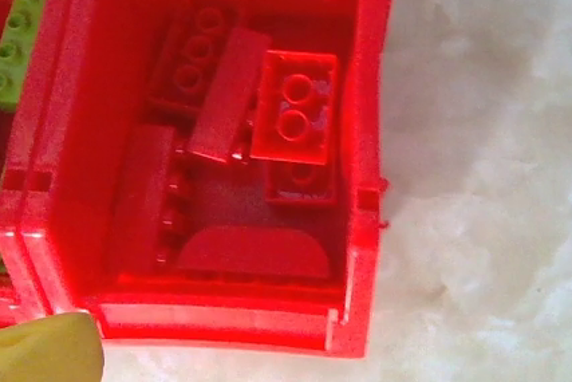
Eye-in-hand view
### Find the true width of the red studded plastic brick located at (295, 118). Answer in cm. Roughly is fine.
3 centimetres

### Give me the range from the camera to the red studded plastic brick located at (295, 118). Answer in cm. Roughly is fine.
22 centimetres

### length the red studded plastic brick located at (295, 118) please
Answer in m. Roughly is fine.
0.05 metres

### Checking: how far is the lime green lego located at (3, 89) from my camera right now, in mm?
244 millimetres

